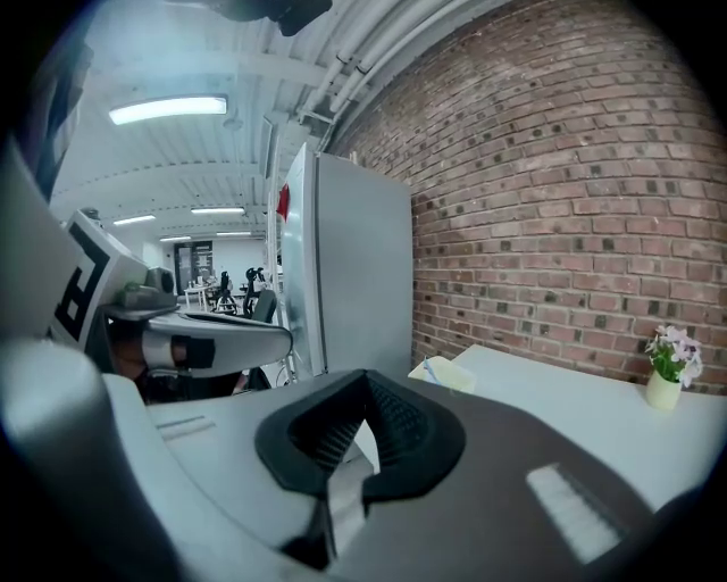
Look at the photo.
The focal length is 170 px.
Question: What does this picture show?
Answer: It shows a fisheye view from a robot's gripper in an indoor workspace with a white table, a brick wall and a tall grey unit.

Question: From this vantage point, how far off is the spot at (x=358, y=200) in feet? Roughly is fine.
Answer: 2 feet.

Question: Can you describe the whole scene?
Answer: A gripper with a black, ridged opening is in the foreground, beside a white table with a small vase of flowers on it. A brick wall runs along the right, with a tall grey cabinet-like unit next to it. On the left, robot parts are visible in front of an office-like room with ceiling lights and desks in the background.

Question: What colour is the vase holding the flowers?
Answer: Pale yellow

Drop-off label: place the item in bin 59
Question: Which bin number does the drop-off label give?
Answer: The label gives bin 59.

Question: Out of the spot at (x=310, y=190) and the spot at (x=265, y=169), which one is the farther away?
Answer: The spot at (x=265, y=169).

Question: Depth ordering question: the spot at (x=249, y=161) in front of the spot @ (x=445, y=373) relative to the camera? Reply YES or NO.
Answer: NO.

